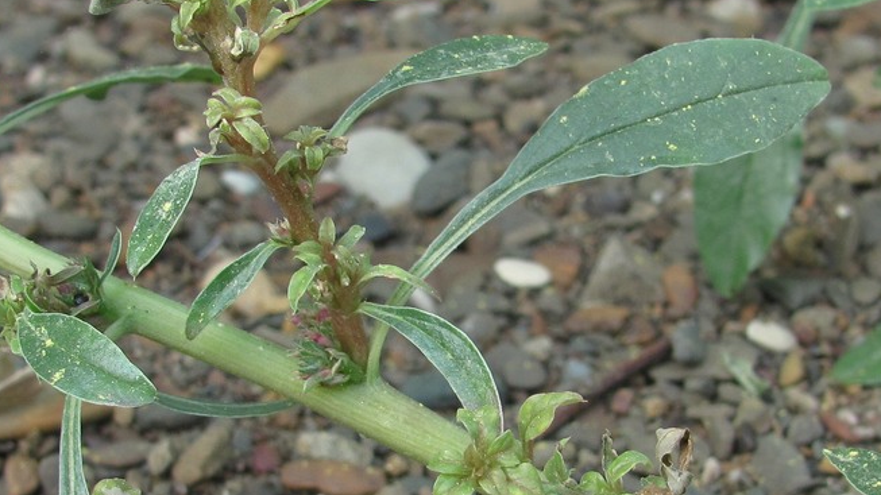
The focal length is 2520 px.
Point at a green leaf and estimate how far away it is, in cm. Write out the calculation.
Position in the image: (655, 124)
Endpoints: (416, 265), (812, 61)
Size in the image = sqrt((812 - 416)^2 + (265 - 61)^2) = 445 px
Actual size: about 4.5 cm
Depth = focal length * actual size / size in the image = 2520 * 4.5 / 445 = 25.5 cm
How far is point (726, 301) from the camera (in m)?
0.329
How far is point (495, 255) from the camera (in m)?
0.340
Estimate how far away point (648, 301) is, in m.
0.330
